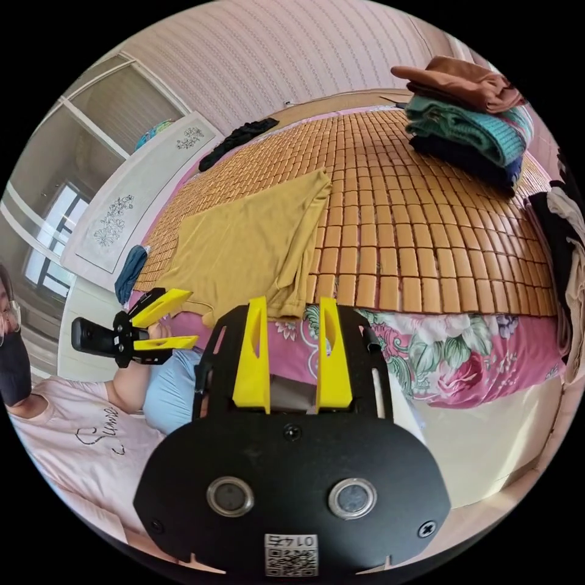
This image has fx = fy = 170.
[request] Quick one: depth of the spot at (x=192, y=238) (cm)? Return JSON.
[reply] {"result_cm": 43.8}
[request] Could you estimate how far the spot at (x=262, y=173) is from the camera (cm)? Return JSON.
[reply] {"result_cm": 45.5}
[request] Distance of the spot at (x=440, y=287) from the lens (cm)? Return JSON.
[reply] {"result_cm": 15.7}
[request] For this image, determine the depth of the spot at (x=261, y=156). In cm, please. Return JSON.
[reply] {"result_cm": 53.1}
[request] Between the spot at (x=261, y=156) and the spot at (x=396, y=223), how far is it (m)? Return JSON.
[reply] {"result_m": 0.616}
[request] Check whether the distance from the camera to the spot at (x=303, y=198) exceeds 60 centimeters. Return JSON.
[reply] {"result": false}
